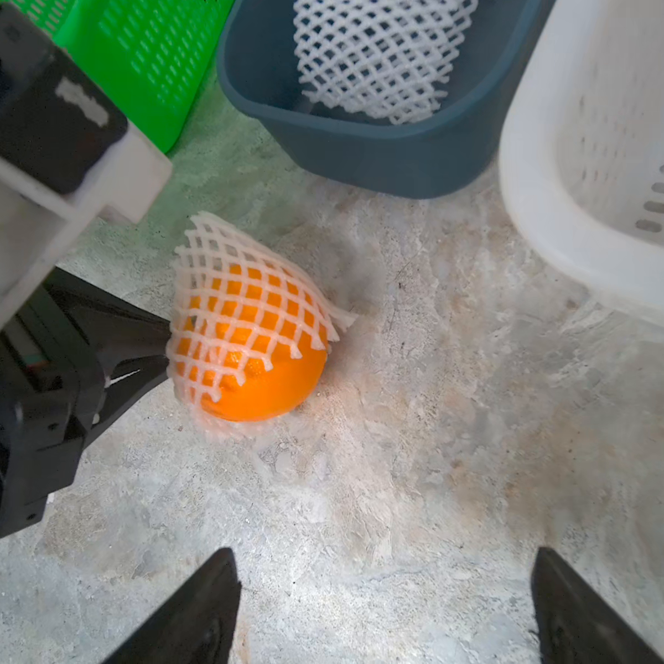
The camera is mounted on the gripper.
You're trying to reach the bare round orange at (275, 390). Move left or right? Tell me briefly.
It's left for the bare round orange at (275, 390).
I need the approach-axis distance from the fingertips to the bare round orange at (275, 390). Answer in m. Tell me briefly.
Around 0.089 m to go.
